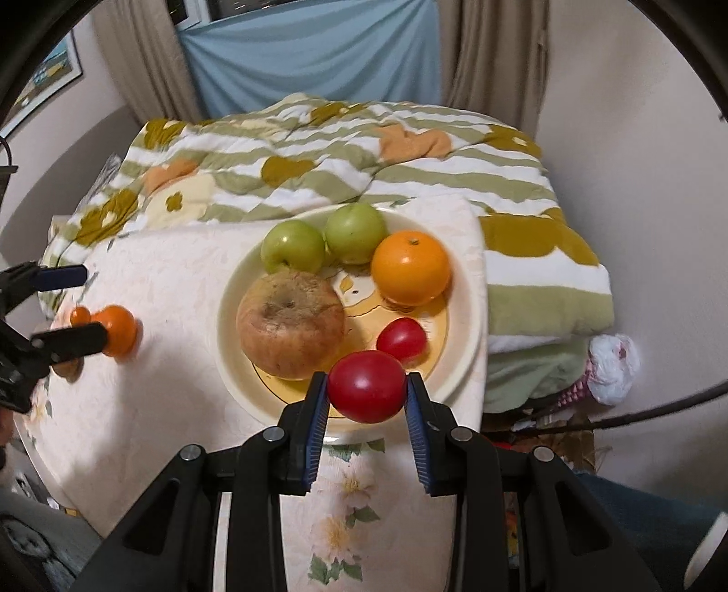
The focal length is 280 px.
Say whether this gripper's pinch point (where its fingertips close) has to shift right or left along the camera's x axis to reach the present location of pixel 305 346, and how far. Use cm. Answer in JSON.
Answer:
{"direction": "left", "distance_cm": 3.3}

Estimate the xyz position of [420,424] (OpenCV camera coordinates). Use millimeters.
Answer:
(18, 36, 84)

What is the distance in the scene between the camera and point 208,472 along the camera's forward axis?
6.1 centimetres

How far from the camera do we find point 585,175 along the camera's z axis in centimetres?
56.3

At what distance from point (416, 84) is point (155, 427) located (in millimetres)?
1518

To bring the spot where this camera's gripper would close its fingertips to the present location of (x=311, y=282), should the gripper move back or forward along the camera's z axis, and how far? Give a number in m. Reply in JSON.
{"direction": "forward", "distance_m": 0.041}

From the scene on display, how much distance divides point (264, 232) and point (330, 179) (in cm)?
32.0

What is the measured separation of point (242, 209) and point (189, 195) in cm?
22.3

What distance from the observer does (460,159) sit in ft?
2.101

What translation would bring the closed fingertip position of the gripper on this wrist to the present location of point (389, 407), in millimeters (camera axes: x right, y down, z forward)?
(8, 0, -26)

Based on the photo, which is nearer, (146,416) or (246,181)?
(146,416)

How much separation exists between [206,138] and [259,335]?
0.942 metres

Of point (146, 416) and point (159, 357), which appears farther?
point (159, 357)

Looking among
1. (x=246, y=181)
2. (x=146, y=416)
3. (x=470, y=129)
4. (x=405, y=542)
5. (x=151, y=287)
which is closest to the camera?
(x=405, y=542)

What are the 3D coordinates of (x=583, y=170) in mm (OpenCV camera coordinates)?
(664, -425, 568)

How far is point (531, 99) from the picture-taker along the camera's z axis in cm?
73.2

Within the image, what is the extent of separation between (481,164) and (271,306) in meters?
0.700

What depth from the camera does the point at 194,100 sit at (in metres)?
0.959

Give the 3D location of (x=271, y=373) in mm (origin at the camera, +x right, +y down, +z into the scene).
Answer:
(-56, 37, 160)

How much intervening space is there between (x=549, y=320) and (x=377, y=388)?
1.176 feet

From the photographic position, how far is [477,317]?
176mm

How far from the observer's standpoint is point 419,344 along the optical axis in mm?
179

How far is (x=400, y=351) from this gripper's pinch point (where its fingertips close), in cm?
5.5

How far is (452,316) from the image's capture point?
201 millimetres

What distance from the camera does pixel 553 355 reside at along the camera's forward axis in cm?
41.0

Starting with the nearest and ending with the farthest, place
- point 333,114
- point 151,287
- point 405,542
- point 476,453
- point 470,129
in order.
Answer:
1. point 476,453
2. point 405,542
3. point 151,287
4. point 470,129
5. point 333,114
